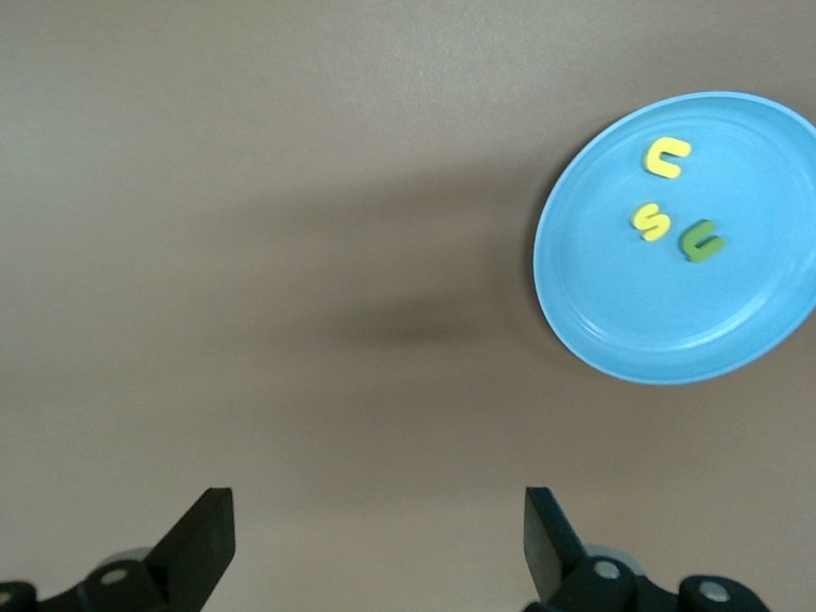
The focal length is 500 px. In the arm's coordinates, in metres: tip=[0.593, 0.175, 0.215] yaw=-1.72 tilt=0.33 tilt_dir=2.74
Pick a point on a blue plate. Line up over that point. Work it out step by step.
Blue plate: pixel (638, 320)
Going straight down, the gripper lands at: (422, 280)
Offset right in the image ≈ 0.156 m
Offset up in the image ≈ -0.026 m
Image right, in the arm's axes = (cos(yaw), sin(yaw)) = (cos(-1.72), sin(-1.72)) = (-0.149, -0.989)
Image up, in the arm's axes = (-sin(yaw), cos(yaw)) = (0.989, -0.149)
Move = offset right * image right + offset up * image up = 0.156 * (-0.149, -0.989) + (-0.026) * (0.989, -0.149) = (-0.049, -0.150) m
New position = tip + move = (0.593, 0.175) + (-0.049, -0.150) = (0.544, 0.025) m
Distance to move = sqrt((-0.049)^2 + (-0.150)^2) = 0.158 m
Lined up before moving (within 0.02 m)? 0.158 >= 0.02, so no
